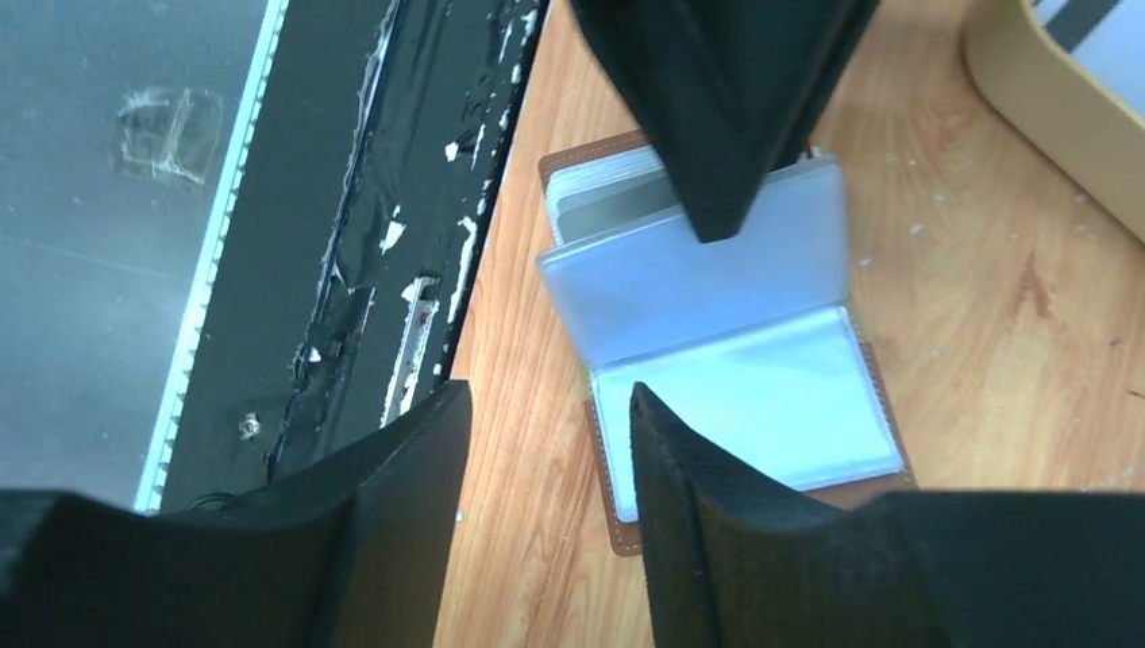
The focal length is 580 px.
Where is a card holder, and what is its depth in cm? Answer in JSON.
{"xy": [713, 320], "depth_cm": 20.3}
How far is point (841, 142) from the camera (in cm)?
21.9
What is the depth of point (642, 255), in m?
0.184
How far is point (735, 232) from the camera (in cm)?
16.7
